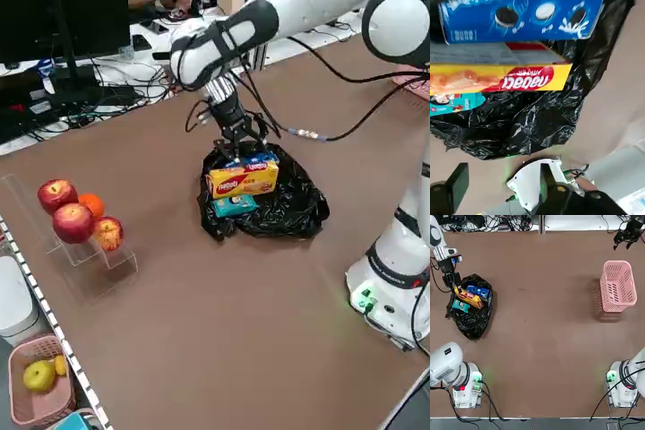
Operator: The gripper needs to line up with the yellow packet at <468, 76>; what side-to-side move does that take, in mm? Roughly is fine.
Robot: left 34 millimeters
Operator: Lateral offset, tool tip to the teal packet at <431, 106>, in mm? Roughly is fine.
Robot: left 106 millimeters
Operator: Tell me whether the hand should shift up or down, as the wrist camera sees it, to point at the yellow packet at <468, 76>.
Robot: up
